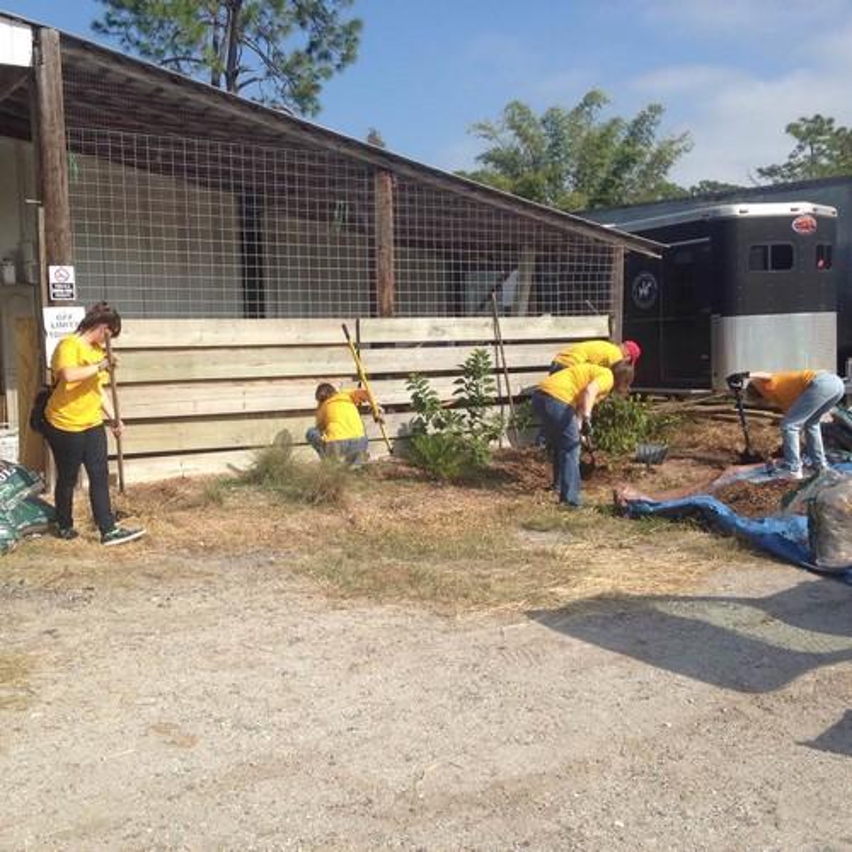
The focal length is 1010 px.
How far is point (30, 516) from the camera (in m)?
6.936
